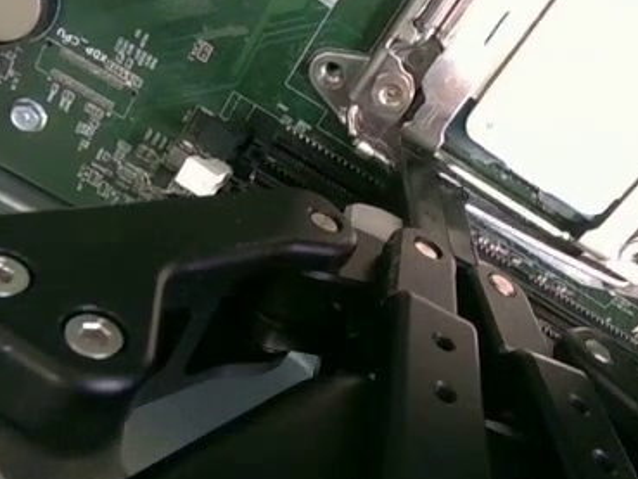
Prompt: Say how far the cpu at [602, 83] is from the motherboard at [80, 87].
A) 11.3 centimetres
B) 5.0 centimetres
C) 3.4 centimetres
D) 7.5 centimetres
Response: A

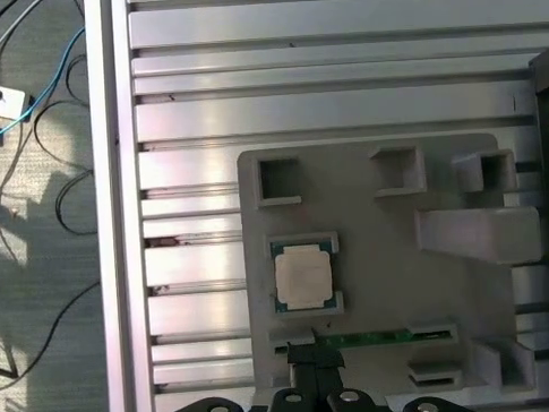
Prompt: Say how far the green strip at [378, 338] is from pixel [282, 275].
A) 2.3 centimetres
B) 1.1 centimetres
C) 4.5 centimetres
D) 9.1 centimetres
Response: D

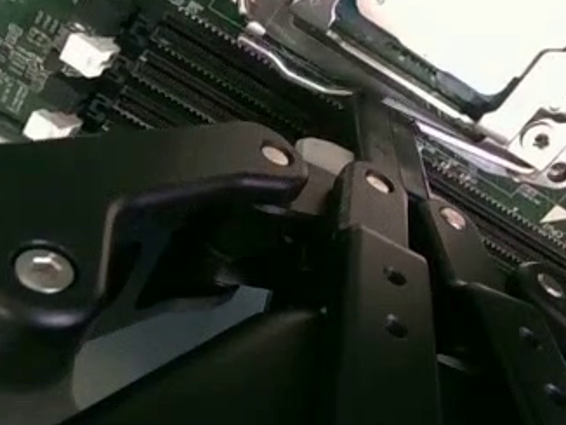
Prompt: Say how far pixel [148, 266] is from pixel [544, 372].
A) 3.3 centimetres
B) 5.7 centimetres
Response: B

